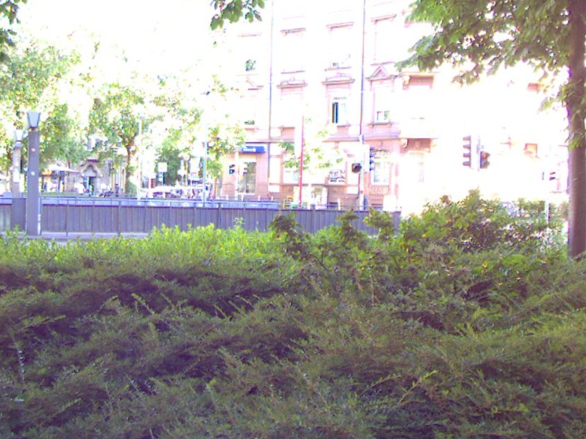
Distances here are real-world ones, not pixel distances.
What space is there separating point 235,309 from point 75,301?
1145 mm

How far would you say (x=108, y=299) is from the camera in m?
4.41

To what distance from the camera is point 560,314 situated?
4.94 metres

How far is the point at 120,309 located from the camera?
466 centimetres

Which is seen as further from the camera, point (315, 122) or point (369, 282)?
point (315, 122)

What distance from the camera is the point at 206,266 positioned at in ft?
18.7

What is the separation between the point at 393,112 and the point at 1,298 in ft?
143

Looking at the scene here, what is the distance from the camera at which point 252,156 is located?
51885 mm

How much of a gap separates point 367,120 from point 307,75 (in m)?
5.46

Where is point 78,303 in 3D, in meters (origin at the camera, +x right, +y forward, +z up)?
(-1.45, 4.86, -0.55)

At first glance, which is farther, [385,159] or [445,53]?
[385,159]

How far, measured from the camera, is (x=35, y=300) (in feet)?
15.2

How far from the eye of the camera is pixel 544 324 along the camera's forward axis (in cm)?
487

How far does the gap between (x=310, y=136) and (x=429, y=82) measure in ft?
25.6

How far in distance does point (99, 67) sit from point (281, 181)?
18681mm

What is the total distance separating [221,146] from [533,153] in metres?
20.1

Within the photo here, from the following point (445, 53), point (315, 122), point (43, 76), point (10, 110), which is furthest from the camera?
point (315, 122)

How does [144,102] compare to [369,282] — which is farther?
[144,102]

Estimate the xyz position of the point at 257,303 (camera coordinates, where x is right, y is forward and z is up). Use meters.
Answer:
(-0.26, 5.06, -0.55)

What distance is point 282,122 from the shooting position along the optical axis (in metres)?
51.2

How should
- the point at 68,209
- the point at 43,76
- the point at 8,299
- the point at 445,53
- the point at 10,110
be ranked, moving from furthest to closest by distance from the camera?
1. the point at 43,76
2. the point at 10,110
3. the point at 68,209
4. the point at 445,53
5. the point at 8,299

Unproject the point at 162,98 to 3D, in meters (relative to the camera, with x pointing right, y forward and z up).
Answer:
(-6.48, 35.70, 5.72)

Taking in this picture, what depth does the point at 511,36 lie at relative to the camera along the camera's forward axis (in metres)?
9.63
